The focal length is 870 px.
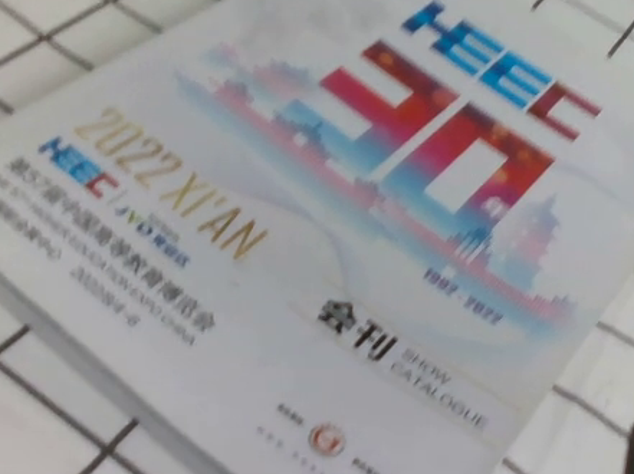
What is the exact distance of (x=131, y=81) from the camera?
0.35m

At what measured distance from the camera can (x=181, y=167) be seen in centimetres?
32.7

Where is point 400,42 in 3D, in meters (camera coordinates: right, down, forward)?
(0.039, -0.090, 0.405)

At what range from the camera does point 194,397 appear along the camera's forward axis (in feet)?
0.89

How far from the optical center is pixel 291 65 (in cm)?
37.6

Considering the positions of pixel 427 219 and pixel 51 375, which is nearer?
pixel 51 375

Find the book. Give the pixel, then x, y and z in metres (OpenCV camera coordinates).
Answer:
[315, 231], at (-0.001, -0.002, 0.324)

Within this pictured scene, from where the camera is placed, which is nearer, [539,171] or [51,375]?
[51,375]

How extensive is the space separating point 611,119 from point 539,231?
0.302 feet

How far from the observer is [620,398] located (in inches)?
12.59

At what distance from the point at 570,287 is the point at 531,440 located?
0.214ft

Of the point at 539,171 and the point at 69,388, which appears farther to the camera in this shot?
the point at 539,171

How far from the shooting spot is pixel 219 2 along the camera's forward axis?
0.39m

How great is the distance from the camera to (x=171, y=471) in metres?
0.26

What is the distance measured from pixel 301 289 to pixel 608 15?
27.2 centimetres

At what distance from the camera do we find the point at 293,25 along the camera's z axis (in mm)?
392

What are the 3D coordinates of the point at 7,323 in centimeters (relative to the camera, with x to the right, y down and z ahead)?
(-9.8, 2.8, 28.1)

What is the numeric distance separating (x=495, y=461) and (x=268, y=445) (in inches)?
2.93
